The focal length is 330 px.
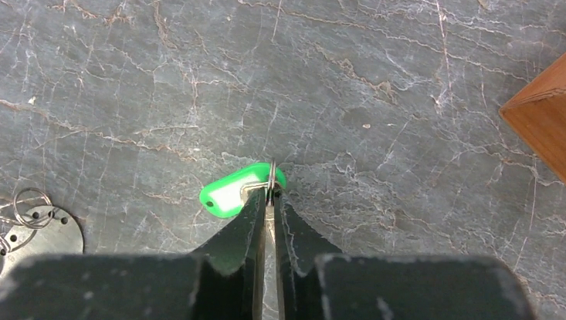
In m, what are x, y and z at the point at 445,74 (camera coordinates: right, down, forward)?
(0.083, -0.044, 0.173)

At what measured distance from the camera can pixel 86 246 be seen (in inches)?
7.20

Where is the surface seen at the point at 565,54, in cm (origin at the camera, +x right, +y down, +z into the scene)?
(13.9, -5.2, 16.6)

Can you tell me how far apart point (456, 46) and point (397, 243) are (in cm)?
10.6

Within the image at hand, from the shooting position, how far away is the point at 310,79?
0.581 feet

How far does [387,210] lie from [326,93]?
0.068 m

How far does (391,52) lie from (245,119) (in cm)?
8.4

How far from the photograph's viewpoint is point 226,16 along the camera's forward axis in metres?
0.181

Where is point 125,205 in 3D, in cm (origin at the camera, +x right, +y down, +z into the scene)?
(-8.7, 2.5, 18.2)

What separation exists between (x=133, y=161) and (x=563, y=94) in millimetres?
198

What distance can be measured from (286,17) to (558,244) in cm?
17.9

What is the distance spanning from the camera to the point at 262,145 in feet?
0.583

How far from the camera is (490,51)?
172mm

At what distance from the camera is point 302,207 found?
0.577 feet

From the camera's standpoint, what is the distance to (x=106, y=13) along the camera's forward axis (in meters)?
0.185

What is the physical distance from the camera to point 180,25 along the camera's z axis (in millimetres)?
182

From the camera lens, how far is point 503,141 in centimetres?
17.0

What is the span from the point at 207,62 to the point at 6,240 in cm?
15.4
